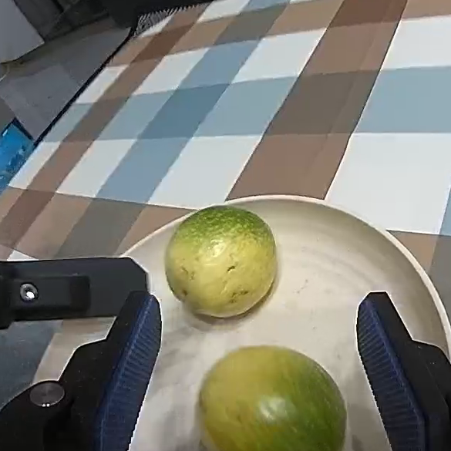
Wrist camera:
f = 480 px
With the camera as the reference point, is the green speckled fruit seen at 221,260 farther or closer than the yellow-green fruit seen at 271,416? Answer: farther
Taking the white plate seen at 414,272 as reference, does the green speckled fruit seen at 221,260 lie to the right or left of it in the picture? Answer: left
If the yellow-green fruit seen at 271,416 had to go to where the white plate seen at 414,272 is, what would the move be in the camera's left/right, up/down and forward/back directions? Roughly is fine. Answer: right: 53 mm, up: 37 mm, forward: 36 mm
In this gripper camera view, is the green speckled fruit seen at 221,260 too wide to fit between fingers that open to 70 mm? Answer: no
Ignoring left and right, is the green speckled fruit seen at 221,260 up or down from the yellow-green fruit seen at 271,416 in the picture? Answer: up
